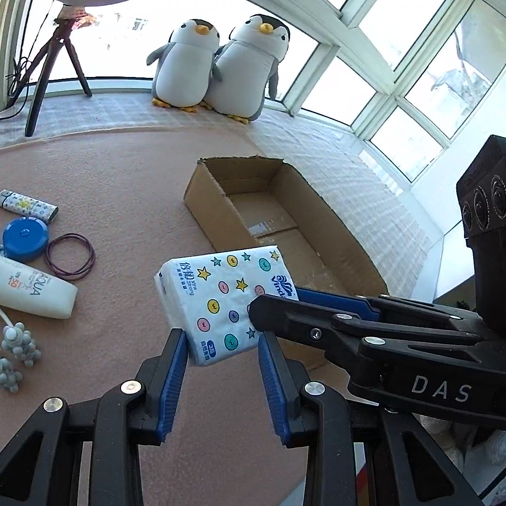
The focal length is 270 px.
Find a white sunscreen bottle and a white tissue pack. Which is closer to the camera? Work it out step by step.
White sunscreen bottle: at (23, 292), depth ~ 16.2 cm
White tissue pack: at (208, 292), depth ~ 12.7 cm
Comparison: 12.7 < 16.2
Closer to the camera: white tissue pack
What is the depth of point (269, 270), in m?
0.148
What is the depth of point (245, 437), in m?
0.196
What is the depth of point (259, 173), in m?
0.373
